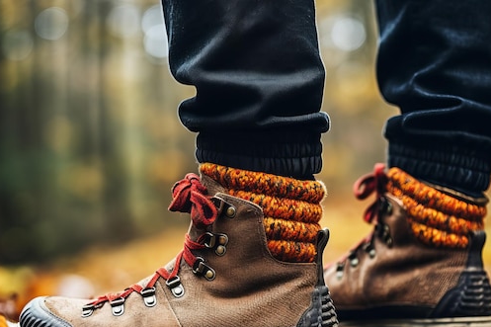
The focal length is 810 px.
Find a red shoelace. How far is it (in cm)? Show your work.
Pixel: (199, 217)
Edges: (95, 307), (206, 190)
Size in pixels = sqrt((206 - 95)^2 + (307 - 190)^2) = 161 px
True size ≈ 14.9 cm
Distance from the camera = focal length * true size / size in pixels = 810 * 14.9 / 161 = 75.0 cm
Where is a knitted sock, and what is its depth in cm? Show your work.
Pixel: (278, 207)
Edges: (202, 163), (315, 238)
Size in pixels = sqrt((315 - 202)^2 + (238 - 163)^2) = 136 px
True size ≈ 12.5 cm
Distance from the camera = focal length * true size / size in pixels = 810 * 12.5 / 136 = 74.4 cm
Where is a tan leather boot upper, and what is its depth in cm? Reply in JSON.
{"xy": [198, 312], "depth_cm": 73.6}
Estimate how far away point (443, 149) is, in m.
0.835
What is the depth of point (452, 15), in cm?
84.2
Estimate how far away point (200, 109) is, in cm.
72.7
